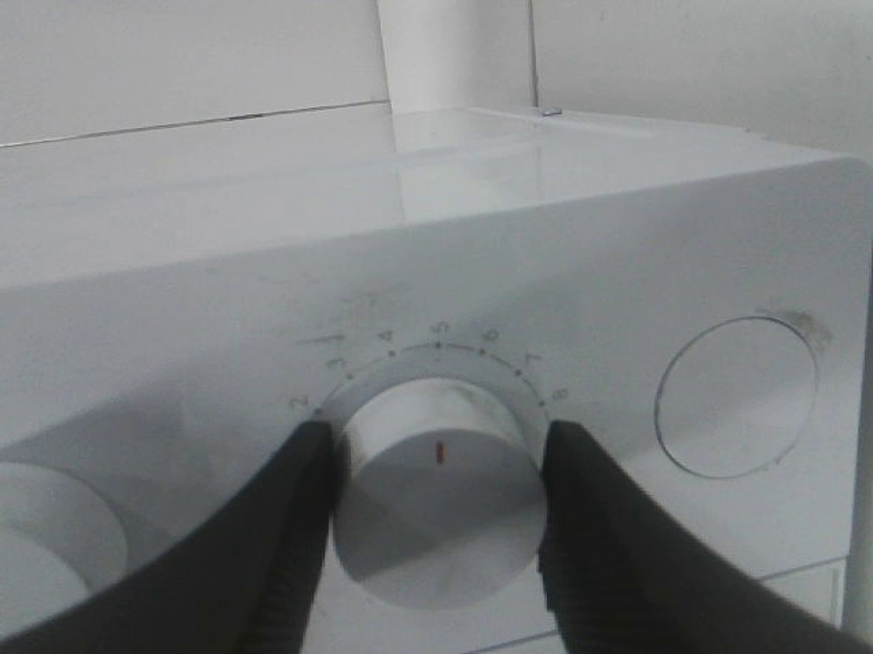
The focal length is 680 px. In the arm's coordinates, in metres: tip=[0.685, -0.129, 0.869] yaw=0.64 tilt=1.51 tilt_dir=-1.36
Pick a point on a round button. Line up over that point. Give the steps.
Round button: pixel (738, 388)
Where the gripper would land: (438, 479)
Error right in the picture ≈ -0.007 m (measured in the arm's xy plane; from this camera angle, the point appears right of the landing spot)
Error up in the picture ≈ -0.003 m
Picture right, in the arm's axes = (cos(yaw), sin(yaw)) = (cos(0.64), sin(0.64)) = (0.802, 0.597)
Picture up, in the arm's axes = (-sin(yaw), cos(yaw)) = (-0.597, 0.802)
Move = error right × picture right + error up × picture up = -0.007 × (0.802, 0.597) + (-0.003) × (-0.597, 0.802) = (-0.004, -0.007) m
Goal = tip + move = (0.685, -0.129) + (-0.004, -0.007) = (0.681, -0.136) m
Distance to move = √((-0.004)² + (-0.007)²) = 0.008 m
Lined up already (within 0.02 m)? 0.008 < 0.02, so yes
